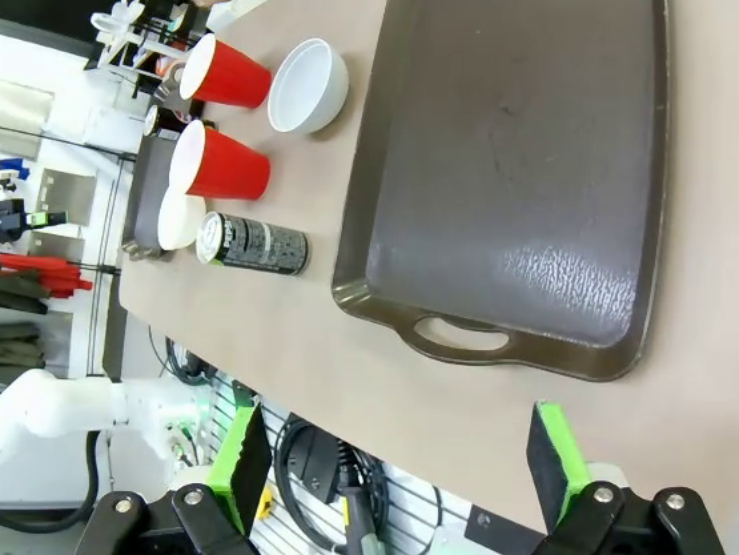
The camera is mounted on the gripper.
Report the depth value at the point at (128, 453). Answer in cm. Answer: Around 367.8 centimeters.
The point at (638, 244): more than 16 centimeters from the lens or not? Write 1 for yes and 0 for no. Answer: 1
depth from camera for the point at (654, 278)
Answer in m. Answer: 0.248 meters, roughly.
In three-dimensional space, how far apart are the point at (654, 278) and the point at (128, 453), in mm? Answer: Best guess: 4393 millimeters.
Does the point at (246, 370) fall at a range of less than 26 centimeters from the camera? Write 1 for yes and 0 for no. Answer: 0
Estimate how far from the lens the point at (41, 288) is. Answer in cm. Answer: It's 330.4 centimeters away.
